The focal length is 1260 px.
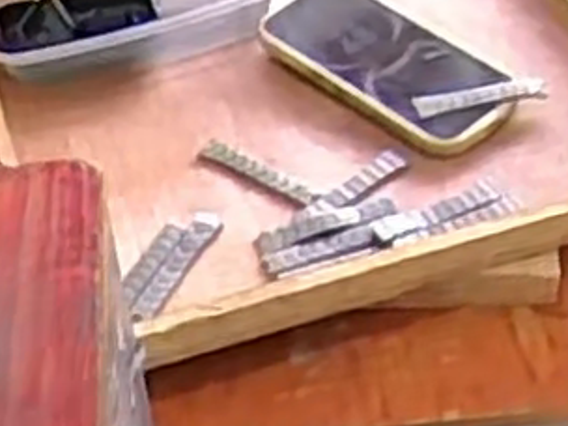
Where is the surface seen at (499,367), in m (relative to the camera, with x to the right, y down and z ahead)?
(0.119, 0.085, 0.698)

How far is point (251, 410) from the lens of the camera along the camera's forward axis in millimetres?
682

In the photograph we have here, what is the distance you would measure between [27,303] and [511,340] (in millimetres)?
336

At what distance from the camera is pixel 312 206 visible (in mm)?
734

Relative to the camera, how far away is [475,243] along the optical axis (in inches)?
27.34

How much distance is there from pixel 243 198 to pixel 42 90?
0.168 metres

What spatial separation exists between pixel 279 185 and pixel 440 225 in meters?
0.100

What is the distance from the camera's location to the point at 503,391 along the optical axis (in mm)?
685

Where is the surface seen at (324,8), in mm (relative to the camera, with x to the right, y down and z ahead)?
(26, -135, 833)

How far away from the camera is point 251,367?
69.8 centimetres

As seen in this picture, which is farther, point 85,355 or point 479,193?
point 479,193

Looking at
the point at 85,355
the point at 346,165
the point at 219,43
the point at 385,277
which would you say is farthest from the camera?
the point at 219,43

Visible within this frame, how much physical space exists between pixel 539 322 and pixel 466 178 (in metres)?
0.094

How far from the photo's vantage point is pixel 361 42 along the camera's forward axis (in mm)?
810

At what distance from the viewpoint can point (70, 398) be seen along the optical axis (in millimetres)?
429

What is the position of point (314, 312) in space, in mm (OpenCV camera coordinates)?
(17, 55, 687)

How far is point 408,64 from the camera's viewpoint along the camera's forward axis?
0.798m

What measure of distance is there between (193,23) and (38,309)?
377 mm

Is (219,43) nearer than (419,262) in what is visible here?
No

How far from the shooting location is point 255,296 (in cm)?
67.0

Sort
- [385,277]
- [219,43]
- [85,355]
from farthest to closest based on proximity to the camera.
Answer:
[219,43], [385,277], [85,355]

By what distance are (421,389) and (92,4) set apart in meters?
0.352

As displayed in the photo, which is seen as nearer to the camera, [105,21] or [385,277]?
[385,277]
